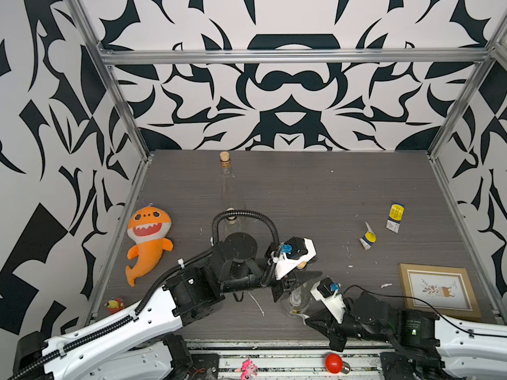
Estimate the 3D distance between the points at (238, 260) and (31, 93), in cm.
63.1
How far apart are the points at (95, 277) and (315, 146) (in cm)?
90.0
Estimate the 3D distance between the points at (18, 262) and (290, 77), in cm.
88.2
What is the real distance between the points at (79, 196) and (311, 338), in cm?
76.0
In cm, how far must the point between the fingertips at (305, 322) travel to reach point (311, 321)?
2.6
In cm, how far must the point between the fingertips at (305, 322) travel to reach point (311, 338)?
9.7
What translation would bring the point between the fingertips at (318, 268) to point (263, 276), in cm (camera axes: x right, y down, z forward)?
-11.0, -0.5, -7.1
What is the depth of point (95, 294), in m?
0.923
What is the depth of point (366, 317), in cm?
57.7
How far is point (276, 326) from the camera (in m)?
0.826
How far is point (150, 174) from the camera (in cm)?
120.0
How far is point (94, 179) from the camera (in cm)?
94.7
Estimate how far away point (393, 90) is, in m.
1.062
